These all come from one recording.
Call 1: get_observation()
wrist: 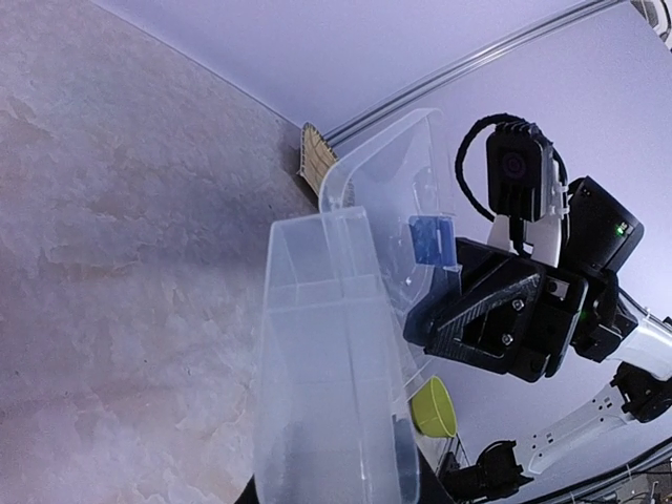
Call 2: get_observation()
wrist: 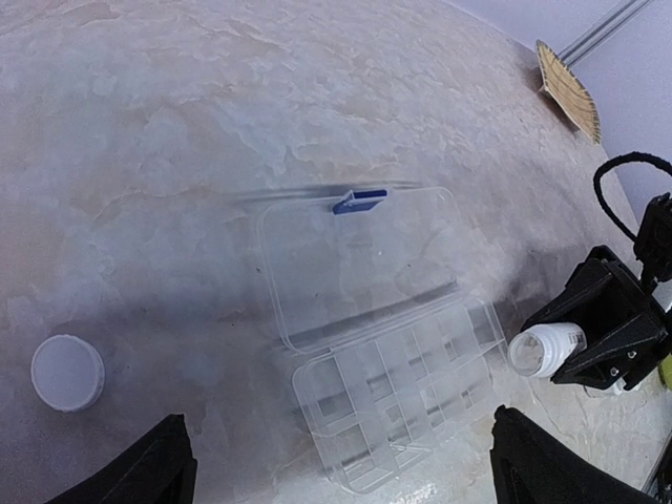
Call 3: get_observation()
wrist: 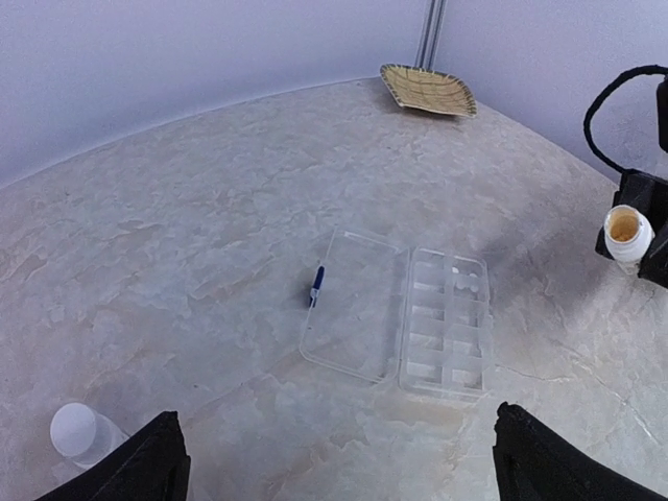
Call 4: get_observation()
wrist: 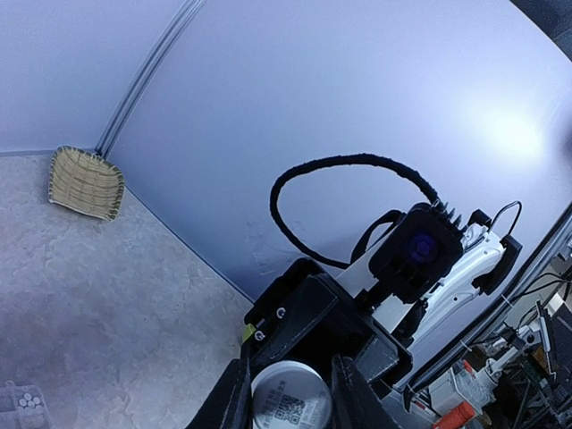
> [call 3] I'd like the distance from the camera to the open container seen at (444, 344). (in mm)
259
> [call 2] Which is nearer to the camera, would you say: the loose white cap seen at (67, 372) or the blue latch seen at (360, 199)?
loose white cap
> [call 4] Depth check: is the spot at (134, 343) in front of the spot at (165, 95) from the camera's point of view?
Yes.
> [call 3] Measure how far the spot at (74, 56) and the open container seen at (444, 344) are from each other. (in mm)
539
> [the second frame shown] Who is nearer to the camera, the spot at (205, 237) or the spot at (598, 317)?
spot at (205, 237)
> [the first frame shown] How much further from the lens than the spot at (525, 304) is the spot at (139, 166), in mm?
109
